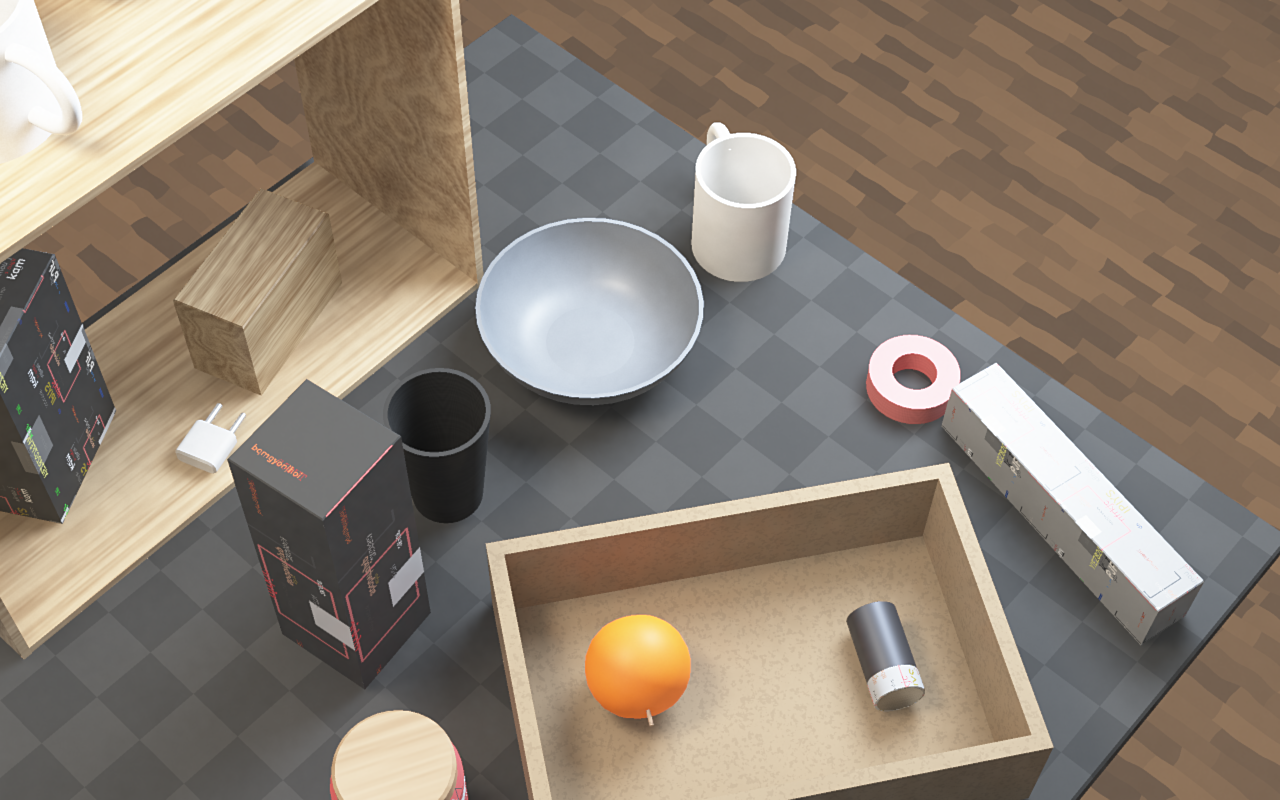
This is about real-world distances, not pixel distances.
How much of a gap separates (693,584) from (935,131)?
4.342 feet

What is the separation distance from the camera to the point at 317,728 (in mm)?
1125

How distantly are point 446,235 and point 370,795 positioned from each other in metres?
0.458

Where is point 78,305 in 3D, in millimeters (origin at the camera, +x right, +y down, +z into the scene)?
(-680, -114, 2182)

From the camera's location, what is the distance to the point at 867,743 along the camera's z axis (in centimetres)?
112.1

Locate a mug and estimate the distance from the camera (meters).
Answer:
(30,83), 0.937 meters

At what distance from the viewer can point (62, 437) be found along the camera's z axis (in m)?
1.172

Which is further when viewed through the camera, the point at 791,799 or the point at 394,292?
the point at 394,292

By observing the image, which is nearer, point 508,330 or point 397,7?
point 397,7

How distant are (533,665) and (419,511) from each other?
0.140 m

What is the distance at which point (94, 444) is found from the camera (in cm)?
122.5

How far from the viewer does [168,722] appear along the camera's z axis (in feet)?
3.692

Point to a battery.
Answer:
[885,656]

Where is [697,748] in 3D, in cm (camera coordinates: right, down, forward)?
(3.6, 21.6, 111.7)

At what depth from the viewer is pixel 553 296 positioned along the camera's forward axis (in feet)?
4.311

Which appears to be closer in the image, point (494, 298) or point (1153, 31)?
point (494, 298)

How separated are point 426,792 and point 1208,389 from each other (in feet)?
4.607

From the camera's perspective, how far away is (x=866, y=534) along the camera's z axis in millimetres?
1189

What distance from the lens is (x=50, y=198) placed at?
37.16 inches
